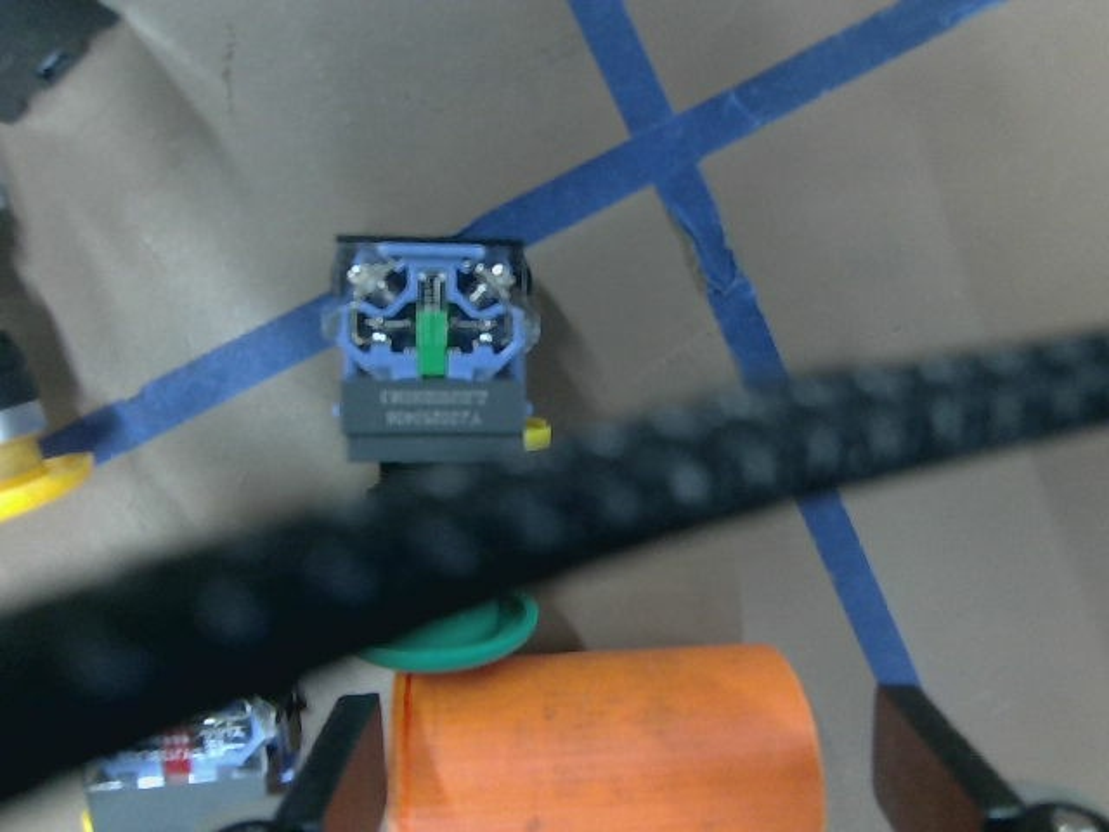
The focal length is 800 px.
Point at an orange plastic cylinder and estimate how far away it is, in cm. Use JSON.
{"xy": [687, 737], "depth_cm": 15.5}
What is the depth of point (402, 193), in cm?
16.3
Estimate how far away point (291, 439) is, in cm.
17.0
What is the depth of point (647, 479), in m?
0.180
